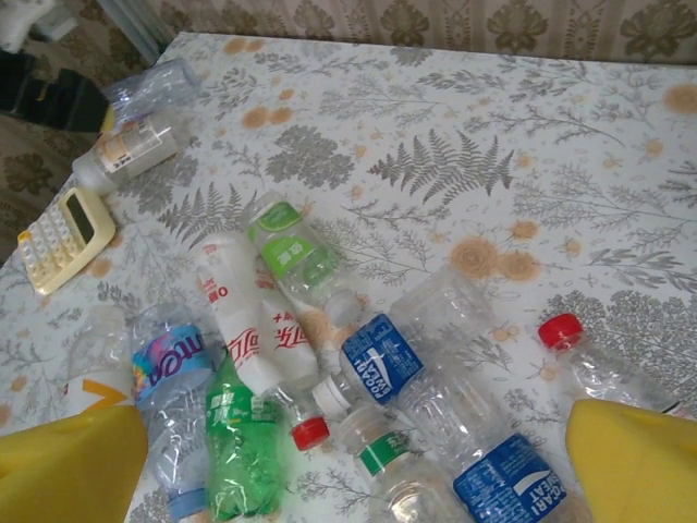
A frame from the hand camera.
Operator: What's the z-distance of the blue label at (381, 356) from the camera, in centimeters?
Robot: Approx. 33.1 cm
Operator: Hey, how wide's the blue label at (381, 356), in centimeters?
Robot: Approx. 4.5 cm
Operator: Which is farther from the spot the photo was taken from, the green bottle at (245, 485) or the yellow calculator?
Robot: The yellow calculator
